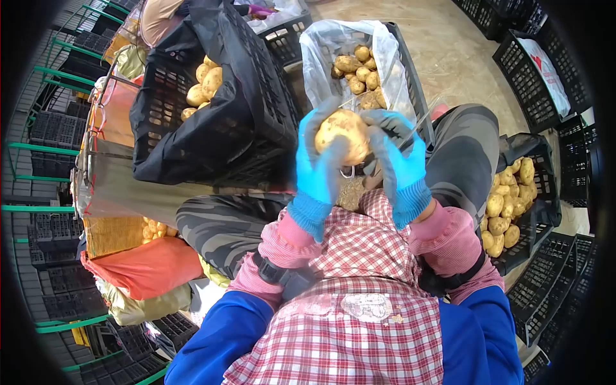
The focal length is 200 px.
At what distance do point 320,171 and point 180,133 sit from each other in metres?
0.256

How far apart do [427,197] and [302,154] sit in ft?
0.585

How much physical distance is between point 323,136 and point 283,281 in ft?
0.763

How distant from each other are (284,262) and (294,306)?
0.082m

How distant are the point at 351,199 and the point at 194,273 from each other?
87.3cm

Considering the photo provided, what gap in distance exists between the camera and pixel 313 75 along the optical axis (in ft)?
1.730

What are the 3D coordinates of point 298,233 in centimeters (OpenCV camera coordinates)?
(-0.5, 6.3, 27.8)

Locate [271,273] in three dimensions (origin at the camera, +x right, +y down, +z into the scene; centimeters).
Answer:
(-4.8, 13.4, 29.1)

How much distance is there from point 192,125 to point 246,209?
0.279m

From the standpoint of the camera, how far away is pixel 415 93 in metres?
0.447

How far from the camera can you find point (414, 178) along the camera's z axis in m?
0.218

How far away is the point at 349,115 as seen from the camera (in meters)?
0.226

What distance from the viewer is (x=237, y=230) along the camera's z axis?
1.437ft

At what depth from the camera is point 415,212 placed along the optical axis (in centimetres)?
23.1

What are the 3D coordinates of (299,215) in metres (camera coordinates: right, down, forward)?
(-0.003, 0.036, 0.269)

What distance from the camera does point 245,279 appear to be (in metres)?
0.300

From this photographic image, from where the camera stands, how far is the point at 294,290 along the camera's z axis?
0.960 feet

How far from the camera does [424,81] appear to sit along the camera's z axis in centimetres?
64.0
